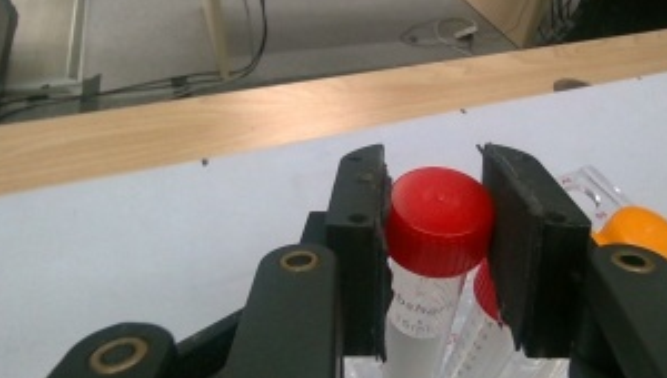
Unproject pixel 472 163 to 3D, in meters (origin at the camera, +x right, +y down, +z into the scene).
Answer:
(0.100, -0.018, 0.336)

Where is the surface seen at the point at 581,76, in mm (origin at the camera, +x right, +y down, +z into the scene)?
(254, -115, 467)

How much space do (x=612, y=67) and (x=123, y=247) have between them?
48.7cm

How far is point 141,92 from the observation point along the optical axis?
5.154 feet

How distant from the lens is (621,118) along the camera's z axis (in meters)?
0.38

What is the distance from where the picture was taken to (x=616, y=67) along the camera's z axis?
48.3 centimetres

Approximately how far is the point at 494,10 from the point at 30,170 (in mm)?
2004

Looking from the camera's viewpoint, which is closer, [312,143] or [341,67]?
[312,143]

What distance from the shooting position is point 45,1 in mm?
1987

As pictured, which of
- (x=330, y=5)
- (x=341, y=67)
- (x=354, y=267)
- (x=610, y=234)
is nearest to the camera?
(x=354, y=267)

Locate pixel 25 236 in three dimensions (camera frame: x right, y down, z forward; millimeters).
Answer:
(-167, 26, 282)

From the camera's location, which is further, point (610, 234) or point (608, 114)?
point (608, 114)

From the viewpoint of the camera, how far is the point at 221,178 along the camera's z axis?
31.8cm

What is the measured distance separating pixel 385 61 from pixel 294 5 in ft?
1.83

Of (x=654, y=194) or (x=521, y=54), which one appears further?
(x=521, y=54)

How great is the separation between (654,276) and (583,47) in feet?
1.75

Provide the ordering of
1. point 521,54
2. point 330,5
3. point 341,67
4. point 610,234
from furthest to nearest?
1. point 330,5
2. point 341,67
3. point 521,54
4. point 610,234

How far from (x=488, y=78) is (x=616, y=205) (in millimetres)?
272

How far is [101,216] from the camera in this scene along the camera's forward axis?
0.962 feet

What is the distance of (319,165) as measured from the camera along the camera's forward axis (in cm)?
32.9

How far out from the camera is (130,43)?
5.851ft

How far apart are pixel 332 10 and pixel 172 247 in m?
1.94

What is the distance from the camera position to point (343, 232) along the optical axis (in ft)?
0.26
